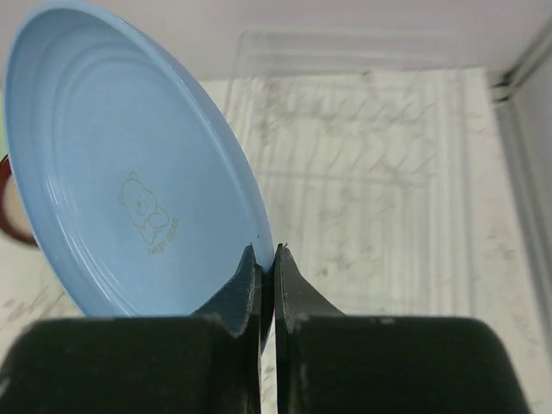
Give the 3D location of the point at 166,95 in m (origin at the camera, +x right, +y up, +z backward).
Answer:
(-0.048, 0.049, -0.147)

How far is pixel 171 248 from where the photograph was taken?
19.4cm

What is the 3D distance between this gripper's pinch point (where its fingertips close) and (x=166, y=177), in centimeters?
6.9

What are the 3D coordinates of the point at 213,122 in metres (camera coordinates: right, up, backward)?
(-0.021, 0.029, -0.115)

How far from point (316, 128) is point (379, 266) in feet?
0.793

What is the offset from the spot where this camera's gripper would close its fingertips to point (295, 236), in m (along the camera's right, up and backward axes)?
(0.033, -0.023, -0.354)

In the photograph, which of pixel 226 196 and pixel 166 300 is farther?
pixel 166 300

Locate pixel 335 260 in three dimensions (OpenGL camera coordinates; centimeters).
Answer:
(8.7, -7.7, -48.6)

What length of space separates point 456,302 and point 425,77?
369 millimetres

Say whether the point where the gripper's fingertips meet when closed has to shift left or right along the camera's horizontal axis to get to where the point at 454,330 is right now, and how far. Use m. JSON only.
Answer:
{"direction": "right", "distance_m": 0.020}

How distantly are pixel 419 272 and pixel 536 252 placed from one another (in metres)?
0.164

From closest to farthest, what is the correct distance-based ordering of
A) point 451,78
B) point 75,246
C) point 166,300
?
point 166,300
point 75,246
point 451,78

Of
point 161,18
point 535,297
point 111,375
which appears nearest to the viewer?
point 111,375

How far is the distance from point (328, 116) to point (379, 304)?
306 millimetres

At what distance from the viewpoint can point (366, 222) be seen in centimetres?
49.9

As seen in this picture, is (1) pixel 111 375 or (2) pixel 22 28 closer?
(1) pixel 111 375

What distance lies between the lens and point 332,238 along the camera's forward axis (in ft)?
1.630

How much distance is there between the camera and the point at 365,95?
0.569m

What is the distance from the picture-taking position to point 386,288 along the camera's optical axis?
0.468m

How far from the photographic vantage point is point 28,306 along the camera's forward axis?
505 mm

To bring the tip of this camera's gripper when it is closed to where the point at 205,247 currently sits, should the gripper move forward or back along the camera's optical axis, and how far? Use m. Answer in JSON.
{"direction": "forward", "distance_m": 0.027}

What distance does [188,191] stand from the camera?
169 mm

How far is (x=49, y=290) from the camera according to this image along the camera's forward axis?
0.510m

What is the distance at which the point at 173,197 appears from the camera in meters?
0.177

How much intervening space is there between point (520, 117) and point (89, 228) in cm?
63.9

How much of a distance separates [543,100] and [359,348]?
66.4 cm

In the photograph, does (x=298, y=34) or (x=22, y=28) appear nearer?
(x=22, y=28)
